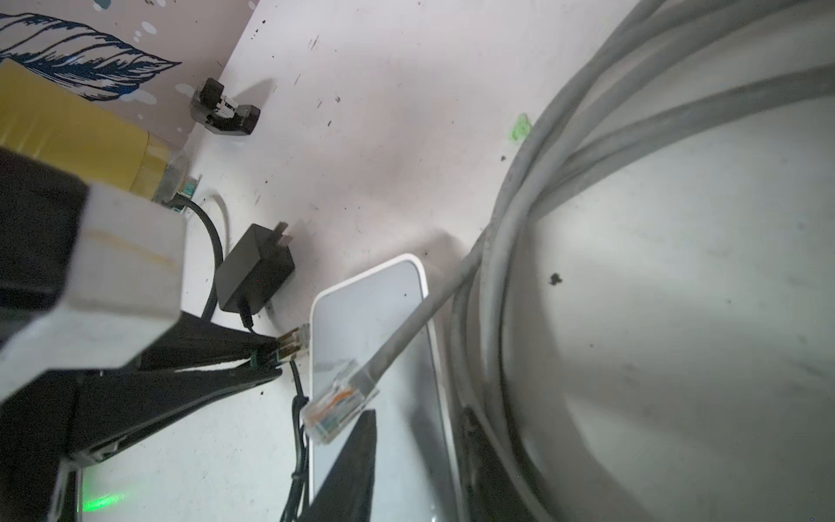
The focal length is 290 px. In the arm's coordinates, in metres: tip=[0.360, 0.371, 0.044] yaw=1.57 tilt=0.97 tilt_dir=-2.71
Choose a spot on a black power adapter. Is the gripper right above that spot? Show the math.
Black power adapter: at (256, 267)
Going straight down, the gripper lands at: (427, 420)
Offset right in the image ≈ -0.120 m
Offset up in the image ≈ 0.076 m
Image right, in the arm's axes = (cos(yaw), sin(yaw)) = (cos(1.57), sin(1.57)) = (0.001, 1.000)
Image up, in the arm's axes = (-sin(yaw), cos(yaw)) = (-1.000, 0.001)
Move = offset right · image right + offset up · image up = -0.120 · (0.001, 1.000) + 0.076 · (-1.000, 0.001) = (-0.076, -0.120) m
Goal = tip + move = (0.360, 0.371) + (-0.076, -0.120) = (0.284, 0.251) m
Length of the move = √((-0.076)² + (-0.120)²) = 0.142 m
Lined up (within 0.02 m)? 0.142 ≥ 0.02, so no
